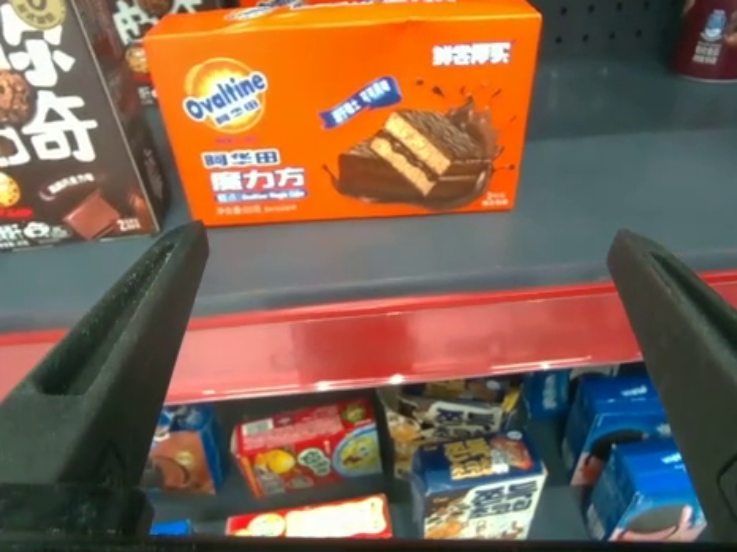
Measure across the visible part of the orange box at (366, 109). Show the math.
Actual size ≈ 17.4 cm
Opposite edges: (164, 121), (529, 100)
Size in the image = √((529 − 164)² + (121 − 100)²) = 366 px
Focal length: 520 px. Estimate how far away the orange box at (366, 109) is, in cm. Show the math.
Depth = focal length × actual size / size in the image = 520 × 17.4 / 366 = 24.7 cm
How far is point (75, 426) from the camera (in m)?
0.072
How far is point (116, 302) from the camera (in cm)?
9.3
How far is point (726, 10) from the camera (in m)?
0.383
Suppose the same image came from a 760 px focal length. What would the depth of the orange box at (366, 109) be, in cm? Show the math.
Depth = focal length × actual size / size in the image = 760 × 17.4 / 366 = 36.1 cm
